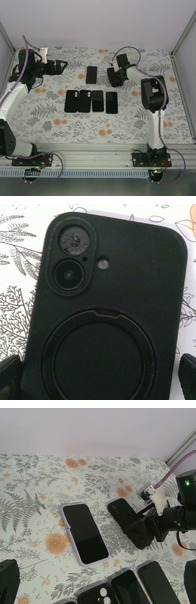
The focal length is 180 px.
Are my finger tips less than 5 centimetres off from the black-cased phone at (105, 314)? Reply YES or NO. YES
